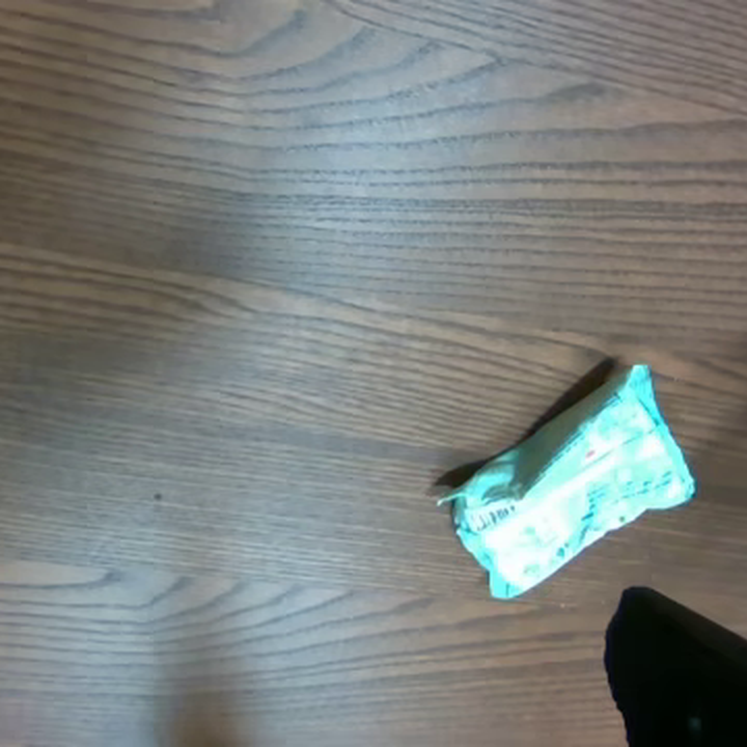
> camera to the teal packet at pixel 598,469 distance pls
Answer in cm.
About 34 centimetres.
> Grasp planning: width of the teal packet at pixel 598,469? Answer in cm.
About 6 centimetres.
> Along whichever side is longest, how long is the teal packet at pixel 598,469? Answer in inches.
About 5 inches.
